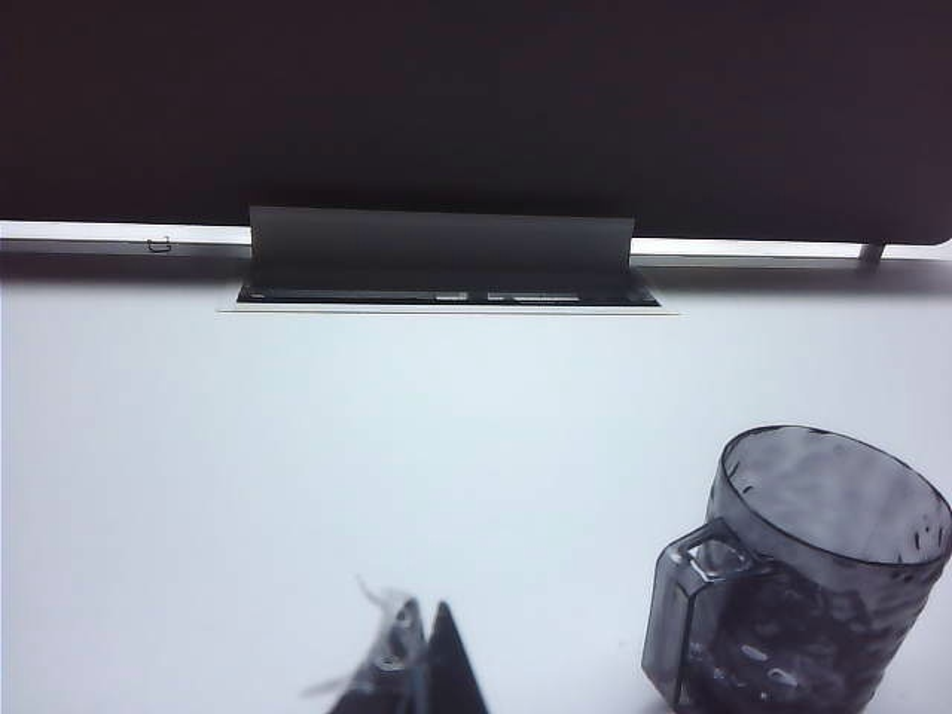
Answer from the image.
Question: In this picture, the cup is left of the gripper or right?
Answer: Right

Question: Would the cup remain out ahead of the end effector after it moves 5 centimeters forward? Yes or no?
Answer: Yes

